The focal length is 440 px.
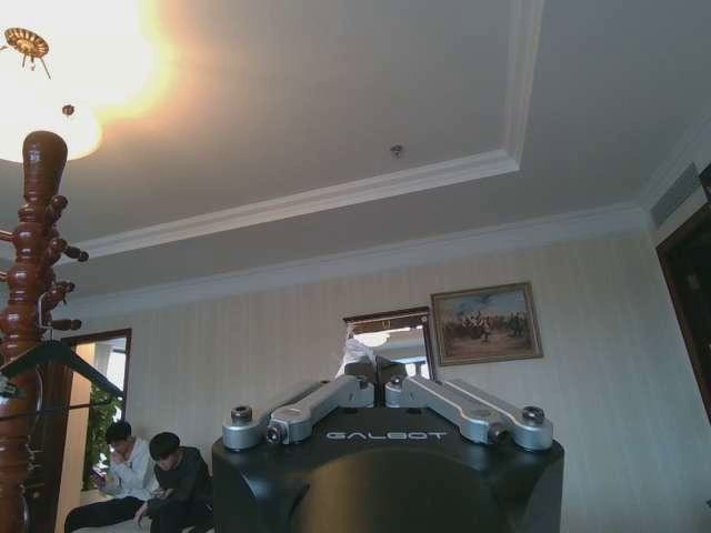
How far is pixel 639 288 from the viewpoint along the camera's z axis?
10.927 ft

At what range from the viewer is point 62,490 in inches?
176.36

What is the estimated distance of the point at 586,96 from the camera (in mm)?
2177

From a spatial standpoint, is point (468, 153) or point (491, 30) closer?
point (491, 30)

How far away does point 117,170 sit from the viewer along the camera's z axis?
8.936 feet

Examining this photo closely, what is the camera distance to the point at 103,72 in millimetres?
1975

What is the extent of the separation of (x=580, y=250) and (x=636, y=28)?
2.058 m

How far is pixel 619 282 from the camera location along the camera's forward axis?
3.381m

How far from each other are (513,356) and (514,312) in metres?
0.360

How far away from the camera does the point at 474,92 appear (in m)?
2.284

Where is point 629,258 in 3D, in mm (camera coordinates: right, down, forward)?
(2200, -93, 3406)

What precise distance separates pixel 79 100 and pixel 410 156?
6.107 ft

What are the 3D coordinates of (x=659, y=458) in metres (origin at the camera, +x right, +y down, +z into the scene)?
(2.155, 1.317, 3.006)

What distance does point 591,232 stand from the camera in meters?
3.536

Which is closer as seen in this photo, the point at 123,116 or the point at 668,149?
the point at 123,116

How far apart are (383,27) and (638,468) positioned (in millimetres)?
3294

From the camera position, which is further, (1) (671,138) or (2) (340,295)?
(2) (340,295)

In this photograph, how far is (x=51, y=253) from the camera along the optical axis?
34.63 inches

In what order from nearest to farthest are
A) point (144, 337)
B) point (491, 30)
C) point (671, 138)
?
point (491, 30), point (671, 138), point (144, 337)

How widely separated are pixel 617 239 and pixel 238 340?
3.435m

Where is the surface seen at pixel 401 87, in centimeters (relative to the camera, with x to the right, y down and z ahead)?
(25.8, -93.3, 220.7)

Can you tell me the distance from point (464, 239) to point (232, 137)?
7.228 feet

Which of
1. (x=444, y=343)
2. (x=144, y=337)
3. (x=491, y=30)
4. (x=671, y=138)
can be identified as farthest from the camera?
(x=144, y=337)
